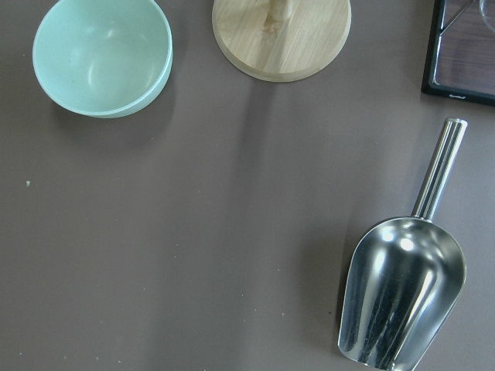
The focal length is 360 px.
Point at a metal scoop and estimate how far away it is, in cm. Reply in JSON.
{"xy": [406, 277], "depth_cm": 32.9}
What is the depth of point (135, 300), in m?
0.359
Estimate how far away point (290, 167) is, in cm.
37.1
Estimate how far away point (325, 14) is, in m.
0.381
